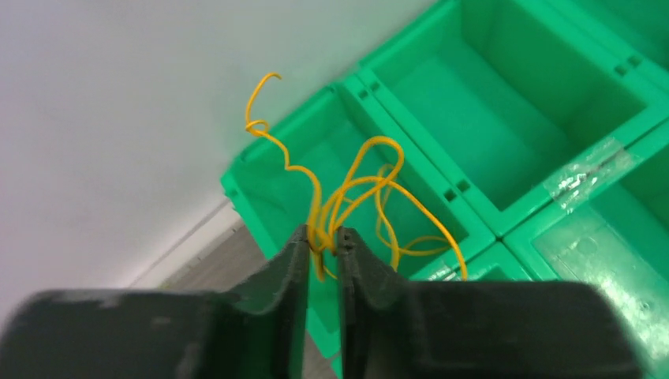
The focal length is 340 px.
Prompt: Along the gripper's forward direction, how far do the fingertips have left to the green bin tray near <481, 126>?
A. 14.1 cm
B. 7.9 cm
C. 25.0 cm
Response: A

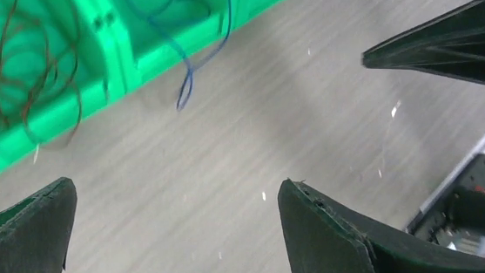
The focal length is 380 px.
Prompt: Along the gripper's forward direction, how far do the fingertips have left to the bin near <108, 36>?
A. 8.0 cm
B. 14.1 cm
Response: B

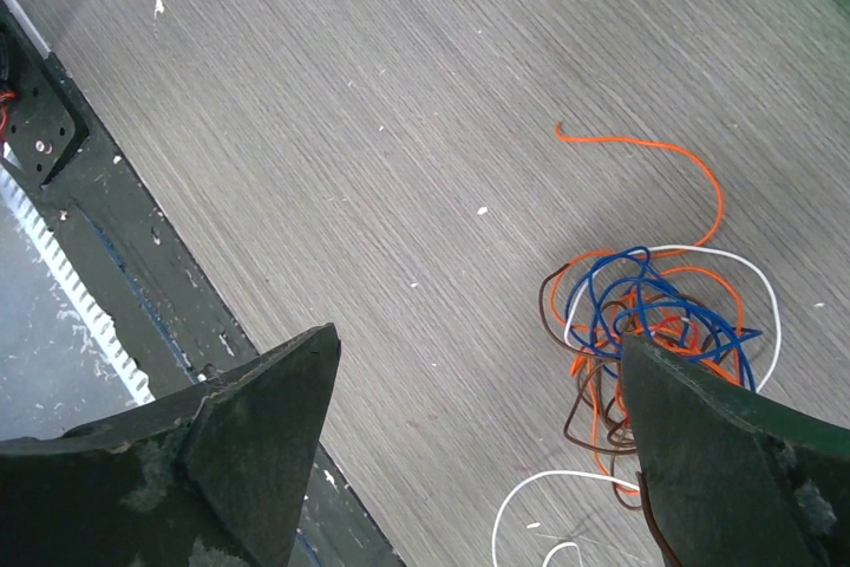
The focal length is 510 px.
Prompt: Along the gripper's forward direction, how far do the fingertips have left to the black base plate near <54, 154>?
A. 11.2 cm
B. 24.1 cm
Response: B

